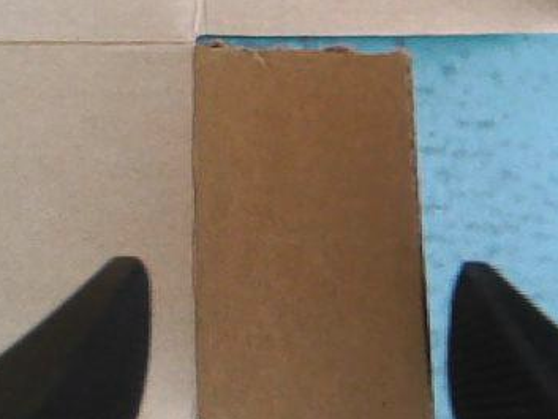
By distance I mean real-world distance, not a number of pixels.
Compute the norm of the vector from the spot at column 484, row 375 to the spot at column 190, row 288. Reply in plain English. That's roughly 11.4 cm.
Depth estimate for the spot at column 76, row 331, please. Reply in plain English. 9.7 cm, roughly.
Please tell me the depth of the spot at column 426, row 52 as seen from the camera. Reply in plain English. I'd say 21.3 cm.
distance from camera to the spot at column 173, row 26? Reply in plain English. Close to 20.0 cm.
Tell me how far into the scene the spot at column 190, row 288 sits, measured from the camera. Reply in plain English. It's about 20.9 cm away.
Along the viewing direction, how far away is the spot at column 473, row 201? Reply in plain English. I'd estimate 22.1 cm.
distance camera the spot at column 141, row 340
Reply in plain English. Close to 11.8 cm.
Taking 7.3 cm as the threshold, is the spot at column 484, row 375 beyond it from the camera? Yes
